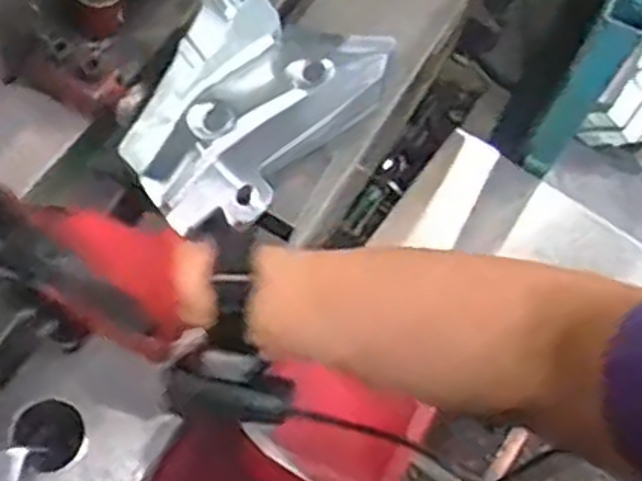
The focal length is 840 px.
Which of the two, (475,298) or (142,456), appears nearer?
(475,298)

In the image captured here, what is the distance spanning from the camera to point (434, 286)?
1.408 ft

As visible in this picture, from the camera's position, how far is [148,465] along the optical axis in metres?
0.563

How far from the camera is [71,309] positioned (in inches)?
18.69

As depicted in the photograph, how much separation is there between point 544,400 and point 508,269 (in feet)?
0.208

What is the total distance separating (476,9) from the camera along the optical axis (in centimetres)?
95.1

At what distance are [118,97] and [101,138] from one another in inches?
1.31

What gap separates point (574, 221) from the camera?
3.293 ft

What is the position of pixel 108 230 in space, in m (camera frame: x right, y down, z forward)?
(-0.114, -0.005, 0.441)

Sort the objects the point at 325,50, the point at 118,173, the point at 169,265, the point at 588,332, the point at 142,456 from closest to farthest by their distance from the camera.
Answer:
the point at 588,332 → the point at 169,265 → the point at 142,456 → the point at 118,173 → the point at 325,50

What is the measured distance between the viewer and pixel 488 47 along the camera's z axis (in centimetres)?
105.4

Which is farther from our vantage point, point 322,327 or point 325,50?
point 325,50

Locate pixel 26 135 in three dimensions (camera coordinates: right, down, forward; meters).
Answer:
(-0.222, -0.079, 0.615)

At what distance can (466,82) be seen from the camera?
3.679ft

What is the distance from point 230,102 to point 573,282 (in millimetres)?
334

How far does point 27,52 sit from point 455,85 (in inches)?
25.55

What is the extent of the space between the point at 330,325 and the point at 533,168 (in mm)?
653

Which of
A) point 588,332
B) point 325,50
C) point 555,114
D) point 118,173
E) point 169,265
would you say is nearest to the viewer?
point 588,332

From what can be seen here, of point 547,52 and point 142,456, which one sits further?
point 547,52

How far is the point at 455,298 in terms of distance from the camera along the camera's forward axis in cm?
42.5

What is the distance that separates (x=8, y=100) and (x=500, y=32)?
2.051ft

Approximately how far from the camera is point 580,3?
1.020m

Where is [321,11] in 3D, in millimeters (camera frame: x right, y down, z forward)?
(-1, -219, 809)
